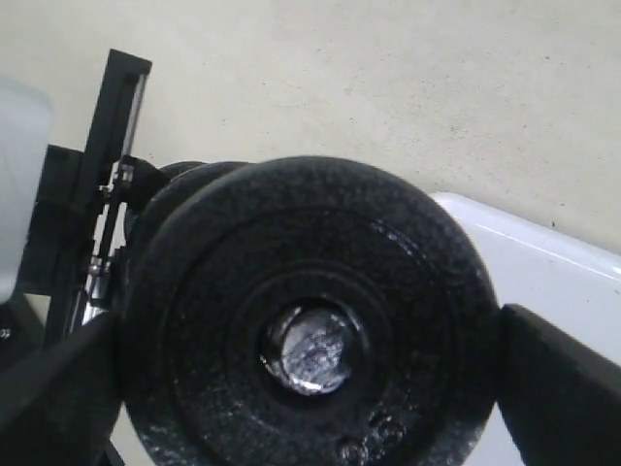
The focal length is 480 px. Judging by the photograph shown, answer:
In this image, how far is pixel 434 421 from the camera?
9.2 cm

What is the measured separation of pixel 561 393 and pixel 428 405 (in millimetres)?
24

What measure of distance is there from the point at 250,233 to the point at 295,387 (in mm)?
28

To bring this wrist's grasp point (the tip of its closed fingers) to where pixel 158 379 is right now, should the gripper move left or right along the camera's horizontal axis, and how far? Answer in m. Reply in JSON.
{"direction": "left", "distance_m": 0.030}

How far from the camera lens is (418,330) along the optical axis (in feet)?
0.30

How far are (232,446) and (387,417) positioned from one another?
0.075 ft

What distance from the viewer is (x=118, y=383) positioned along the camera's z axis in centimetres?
9.2

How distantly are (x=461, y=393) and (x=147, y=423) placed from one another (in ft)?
0.20

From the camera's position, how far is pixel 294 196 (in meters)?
0.09

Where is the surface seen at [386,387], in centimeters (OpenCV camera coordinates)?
(1.4, 3.2, 8.9)

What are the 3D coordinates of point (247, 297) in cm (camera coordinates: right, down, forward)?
(-1.2, 1.6, 9.0)

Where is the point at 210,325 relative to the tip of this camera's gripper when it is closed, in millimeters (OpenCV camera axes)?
(-20, -12, -30)

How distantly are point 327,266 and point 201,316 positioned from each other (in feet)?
0.08

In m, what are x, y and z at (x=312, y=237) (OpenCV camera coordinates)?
(0.001, 0.005, 0.091)

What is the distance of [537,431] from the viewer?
0.274 feet

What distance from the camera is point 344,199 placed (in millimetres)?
90

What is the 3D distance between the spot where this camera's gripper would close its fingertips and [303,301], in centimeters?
3.4

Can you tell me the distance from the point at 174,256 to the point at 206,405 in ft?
0.09

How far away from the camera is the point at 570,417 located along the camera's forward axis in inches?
2.98

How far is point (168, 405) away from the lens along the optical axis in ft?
0.29

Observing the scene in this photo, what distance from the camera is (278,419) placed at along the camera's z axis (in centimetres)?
7.1
